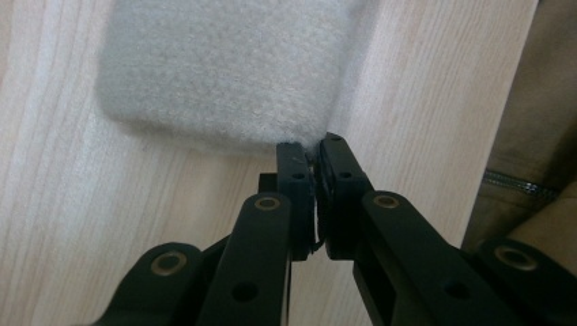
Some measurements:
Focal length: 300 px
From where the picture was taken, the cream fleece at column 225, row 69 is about 4.1 inches away.
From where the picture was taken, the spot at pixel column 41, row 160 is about 4.5 inches away.
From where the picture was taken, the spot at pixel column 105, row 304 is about 4.8 inches away.
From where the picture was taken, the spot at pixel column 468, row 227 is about 6.3 inches away.
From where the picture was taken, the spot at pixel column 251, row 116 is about 4.2 inches away.
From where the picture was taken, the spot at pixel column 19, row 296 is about 4.6 inches away.
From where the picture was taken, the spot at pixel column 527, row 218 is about 6.4 inches away.
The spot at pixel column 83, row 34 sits 4.5 inches from the camera.
